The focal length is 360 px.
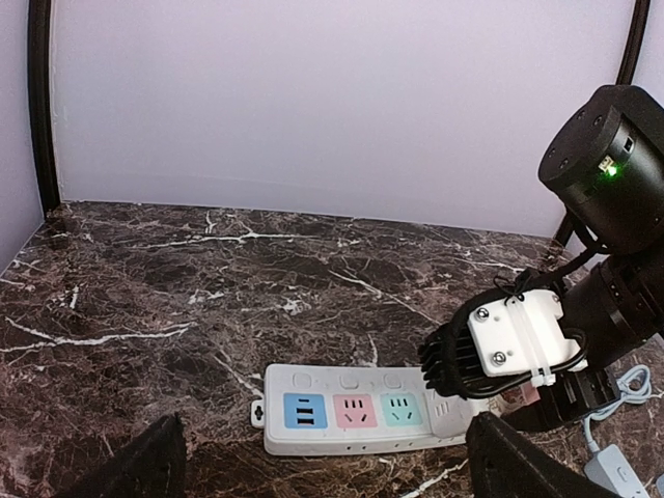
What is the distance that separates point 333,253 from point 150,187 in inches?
13.49

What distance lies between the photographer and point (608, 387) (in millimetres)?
165

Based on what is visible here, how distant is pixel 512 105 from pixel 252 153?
0.51 m

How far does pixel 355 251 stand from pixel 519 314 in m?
0.39

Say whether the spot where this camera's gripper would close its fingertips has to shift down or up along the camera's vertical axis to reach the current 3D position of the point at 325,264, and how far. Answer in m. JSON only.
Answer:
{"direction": "up", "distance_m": 0.035}

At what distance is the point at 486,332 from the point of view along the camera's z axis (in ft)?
0.53

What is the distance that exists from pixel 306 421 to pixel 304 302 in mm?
184

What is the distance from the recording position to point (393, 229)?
63.6 cm

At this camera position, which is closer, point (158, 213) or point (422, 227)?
point (158, 213)

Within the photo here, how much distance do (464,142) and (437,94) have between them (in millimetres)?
114

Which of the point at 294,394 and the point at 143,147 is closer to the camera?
the point at 294,394

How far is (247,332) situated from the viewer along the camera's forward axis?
0.37 metres

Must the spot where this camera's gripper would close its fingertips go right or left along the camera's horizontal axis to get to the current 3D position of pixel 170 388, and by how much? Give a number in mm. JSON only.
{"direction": "left", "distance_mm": 142}

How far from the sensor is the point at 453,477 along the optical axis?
0.26 meters

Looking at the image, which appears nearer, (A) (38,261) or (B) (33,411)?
(B) (33,411)

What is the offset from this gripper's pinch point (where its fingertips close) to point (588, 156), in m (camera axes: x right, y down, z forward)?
(0.110, -0.094, 0.026)

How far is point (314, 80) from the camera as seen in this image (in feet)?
1.74

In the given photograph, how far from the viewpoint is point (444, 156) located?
642 millimetres

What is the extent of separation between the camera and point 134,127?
0.51 m

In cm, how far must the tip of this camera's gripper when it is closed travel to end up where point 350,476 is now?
20.5

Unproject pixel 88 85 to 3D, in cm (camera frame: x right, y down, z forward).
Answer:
(-38.6, -27.1, 45.4)

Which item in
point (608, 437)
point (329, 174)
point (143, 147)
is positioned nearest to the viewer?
point (608, 437)

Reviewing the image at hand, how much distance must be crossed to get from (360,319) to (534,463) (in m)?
0.36

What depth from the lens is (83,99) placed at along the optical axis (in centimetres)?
46.4

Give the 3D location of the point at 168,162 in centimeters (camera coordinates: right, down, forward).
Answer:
(-26.4, -15.0, 55.6)

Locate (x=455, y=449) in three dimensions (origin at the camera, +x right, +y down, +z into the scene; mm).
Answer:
(124, 186, 281)

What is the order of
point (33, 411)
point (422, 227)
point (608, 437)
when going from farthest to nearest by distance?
1. point (422, 227)
2. point (608, 437)
3. point (33, 411)
